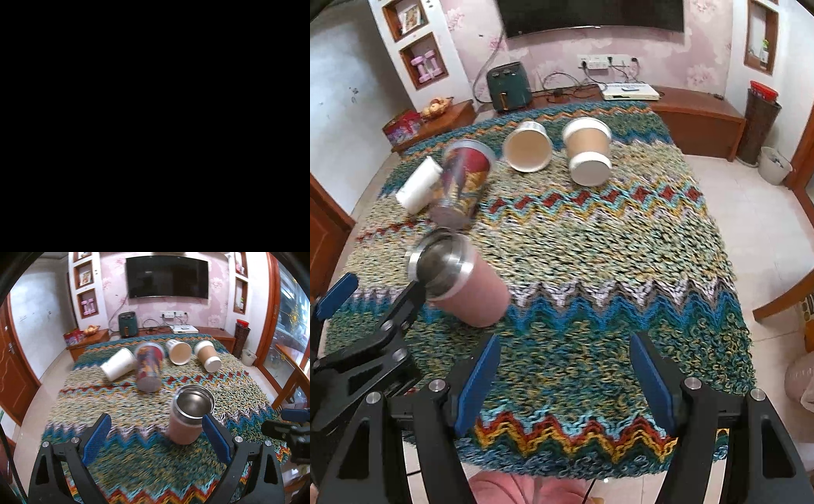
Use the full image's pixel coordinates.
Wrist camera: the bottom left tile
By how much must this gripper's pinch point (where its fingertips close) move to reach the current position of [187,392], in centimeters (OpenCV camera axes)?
(4.6, -2.0, 3.5)

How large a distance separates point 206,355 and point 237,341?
5.191 feet

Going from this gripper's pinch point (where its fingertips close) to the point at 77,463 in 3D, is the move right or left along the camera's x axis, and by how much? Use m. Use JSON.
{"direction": "left", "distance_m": 0.045}

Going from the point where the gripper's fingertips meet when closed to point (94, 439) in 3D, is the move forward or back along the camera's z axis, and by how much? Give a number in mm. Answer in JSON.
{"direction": "back", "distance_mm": 56}

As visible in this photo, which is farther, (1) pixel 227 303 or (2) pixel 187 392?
(1) pixel 227 303

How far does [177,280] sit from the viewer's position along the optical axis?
109.1 centimetres

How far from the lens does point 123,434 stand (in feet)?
0.711

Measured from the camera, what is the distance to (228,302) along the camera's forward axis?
1.247 meters

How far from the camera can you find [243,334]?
1.256 meters

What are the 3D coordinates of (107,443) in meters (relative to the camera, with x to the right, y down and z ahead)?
(-0.097, 0.123, 0.201)

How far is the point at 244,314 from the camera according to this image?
1306 mm

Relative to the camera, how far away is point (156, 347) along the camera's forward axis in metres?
0.310

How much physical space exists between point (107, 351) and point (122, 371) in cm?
22.2

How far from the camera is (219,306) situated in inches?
53.42

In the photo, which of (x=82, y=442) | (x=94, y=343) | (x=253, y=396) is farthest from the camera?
(x=94, y=343)

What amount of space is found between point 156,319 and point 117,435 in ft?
5.331

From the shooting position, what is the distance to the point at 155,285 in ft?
3.703

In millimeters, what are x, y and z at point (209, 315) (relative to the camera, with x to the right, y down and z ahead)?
(815, -999, 1477)

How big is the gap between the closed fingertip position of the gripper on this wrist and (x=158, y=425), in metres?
0.112

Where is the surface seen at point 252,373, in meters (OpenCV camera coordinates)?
(1.399, -0.109, 1.307)

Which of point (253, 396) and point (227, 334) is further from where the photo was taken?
point (227, 334)

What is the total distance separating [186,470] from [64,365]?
7.772 ft

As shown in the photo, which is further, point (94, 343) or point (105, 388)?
point (94, 343)

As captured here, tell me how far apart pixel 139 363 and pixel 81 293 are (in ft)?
5.358

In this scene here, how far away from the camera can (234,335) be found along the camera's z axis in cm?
139.5

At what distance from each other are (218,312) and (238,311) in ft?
1.148

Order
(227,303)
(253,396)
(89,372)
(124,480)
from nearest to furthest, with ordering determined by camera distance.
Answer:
1. (124,480)
2. (253,396)
3. (89,372)
4. (227,303)
